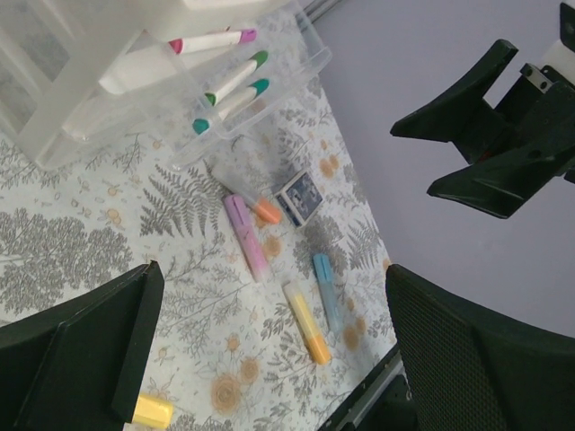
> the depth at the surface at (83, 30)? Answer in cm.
24.0 centimeters.
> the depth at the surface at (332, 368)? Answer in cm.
55.4 centimeters.
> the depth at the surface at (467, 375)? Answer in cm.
8.5 centimeters.
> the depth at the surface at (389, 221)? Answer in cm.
87.2 centimeters.
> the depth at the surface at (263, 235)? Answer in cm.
53.8 centimeters.
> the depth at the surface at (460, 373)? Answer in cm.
8.8 centimeters.
